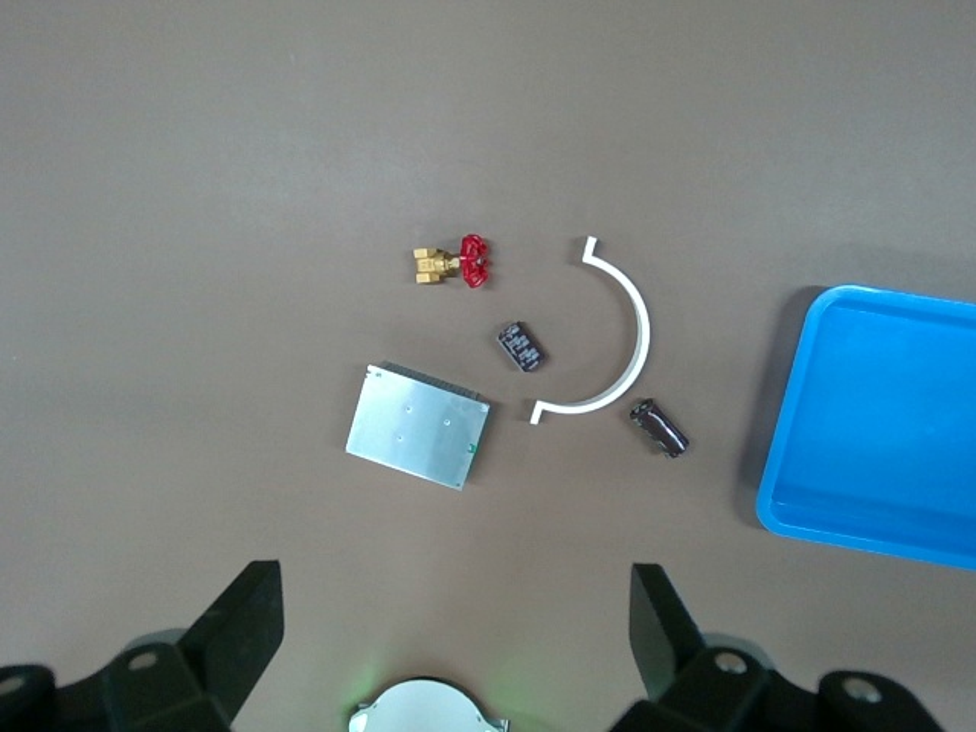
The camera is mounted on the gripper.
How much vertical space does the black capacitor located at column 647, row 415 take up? 29 mm
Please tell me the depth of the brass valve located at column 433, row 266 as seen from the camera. 590 mm
